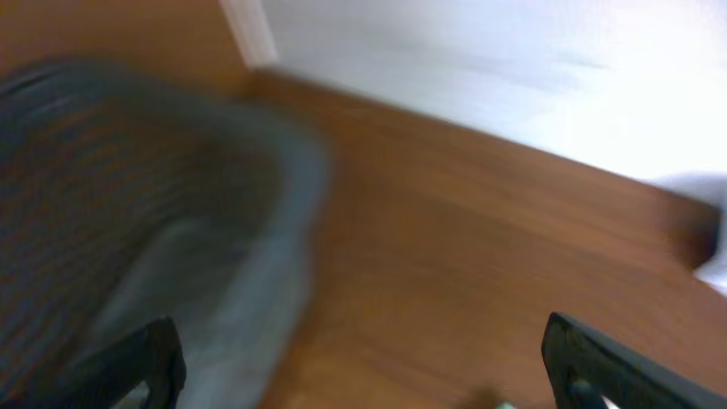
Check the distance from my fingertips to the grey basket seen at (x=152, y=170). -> 446 millimeters away.
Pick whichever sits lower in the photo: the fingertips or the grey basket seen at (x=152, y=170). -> The fingertips are lower in the photo.
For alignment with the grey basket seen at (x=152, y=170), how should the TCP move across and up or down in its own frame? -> You'd move 261 millimeters left and 88 millimeters down.
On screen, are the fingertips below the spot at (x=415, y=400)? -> No.
